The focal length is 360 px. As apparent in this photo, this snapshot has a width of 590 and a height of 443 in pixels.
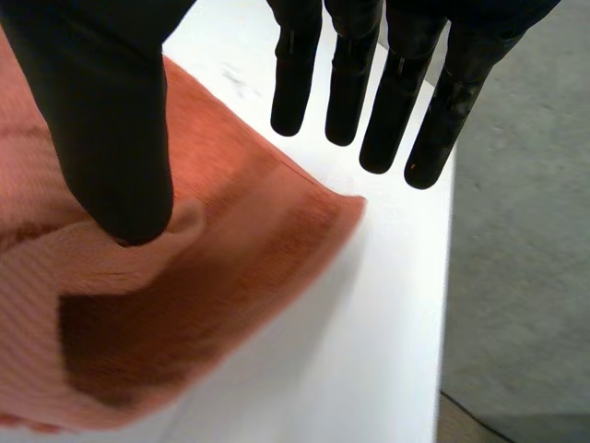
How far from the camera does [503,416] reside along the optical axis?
1.060 meters

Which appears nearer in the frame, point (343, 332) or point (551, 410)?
point (343, 332)

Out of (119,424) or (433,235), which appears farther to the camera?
(433,235)

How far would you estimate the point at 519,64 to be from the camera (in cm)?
55.0

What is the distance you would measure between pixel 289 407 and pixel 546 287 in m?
0.795

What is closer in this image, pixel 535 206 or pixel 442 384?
pixel 535 206

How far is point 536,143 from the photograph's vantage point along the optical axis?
605mm

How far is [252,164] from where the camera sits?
24.3 cm

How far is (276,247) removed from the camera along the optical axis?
215 millimetres

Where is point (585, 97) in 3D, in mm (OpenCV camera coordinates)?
(445, -183, 544)

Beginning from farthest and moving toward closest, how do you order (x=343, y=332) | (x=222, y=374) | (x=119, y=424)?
1. (x=343, y=332)
2. (x=222, y=374)
3. (x=119, y=424)

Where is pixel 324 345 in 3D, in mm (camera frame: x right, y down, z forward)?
(18, 70, 199)

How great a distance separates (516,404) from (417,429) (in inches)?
41.88

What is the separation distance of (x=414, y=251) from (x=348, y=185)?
0.075 m

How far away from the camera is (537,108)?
1.888ft

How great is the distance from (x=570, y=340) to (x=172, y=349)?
96.8cm

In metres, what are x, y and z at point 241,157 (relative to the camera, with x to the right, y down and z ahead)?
(-0.033, -0.041, 0.242)

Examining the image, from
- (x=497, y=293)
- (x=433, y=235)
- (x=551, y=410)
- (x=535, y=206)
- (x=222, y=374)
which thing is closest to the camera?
(x=222, y=374)

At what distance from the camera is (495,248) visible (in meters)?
0.751

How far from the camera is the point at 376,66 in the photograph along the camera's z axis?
515 mm

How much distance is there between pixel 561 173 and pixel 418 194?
0.438 meters

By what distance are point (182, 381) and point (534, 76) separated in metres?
0.647

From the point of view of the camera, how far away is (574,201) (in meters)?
0.636
